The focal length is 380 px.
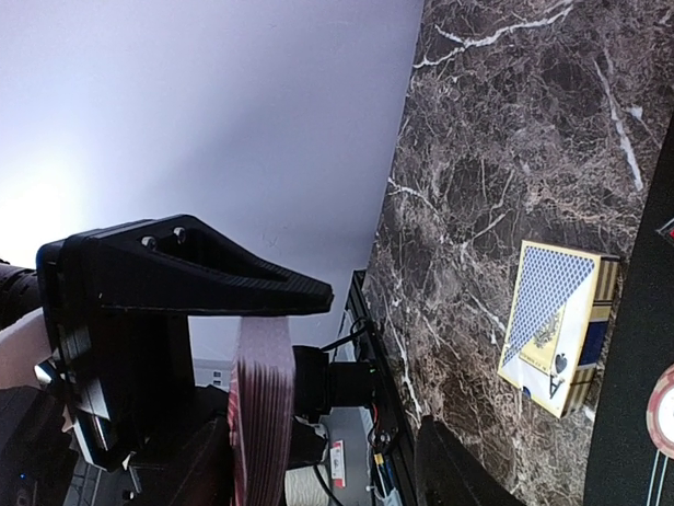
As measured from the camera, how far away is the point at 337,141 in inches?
20.78

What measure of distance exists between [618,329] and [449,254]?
20.1 centimetres

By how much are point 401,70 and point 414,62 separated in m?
0.054

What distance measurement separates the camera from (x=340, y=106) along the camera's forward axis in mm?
503

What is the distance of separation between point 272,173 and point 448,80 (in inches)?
11.28

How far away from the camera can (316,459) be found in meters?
0.134

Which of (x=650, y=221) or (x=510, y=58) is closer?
(x=650, y=221)

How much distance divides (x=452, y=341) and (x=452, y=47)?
0.296m

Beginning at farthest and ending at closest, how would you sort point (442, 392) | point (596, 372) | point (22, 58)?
point (22, 58), point (442, 392), point (596, 372)

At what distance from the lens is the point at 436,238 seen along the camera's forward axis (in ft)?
1.228

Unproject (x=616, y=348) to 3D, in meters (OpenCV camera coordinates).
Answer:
(0.145, 0.049, 0.153)

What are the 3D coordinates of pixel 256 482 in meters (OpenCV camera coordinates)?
(-0.020, 0.059, 0.083)

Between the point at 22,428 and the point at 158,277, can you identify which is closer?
the point at 22,428

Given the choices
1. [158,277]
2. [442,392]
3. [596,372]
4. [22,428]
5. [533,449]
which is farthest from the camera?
[442,392]

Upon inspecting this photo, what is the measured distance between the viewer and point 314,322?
0.704m

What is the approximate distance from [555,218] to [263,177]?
41.8 cm

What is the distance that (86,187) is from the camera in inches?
19.23

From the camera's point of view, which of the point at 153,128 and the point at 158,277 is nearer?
the point at 158,277

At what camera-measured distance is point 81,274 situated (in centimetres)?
10.1

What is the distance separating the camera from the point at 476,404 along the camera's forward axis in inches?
10.80

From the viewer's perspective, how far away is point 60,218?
0.501 m

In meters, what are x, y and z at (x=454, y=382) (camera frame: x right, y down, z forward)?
(0.106, 0.116, 0.313)

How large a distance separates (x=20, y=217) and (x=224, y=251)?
0.607m
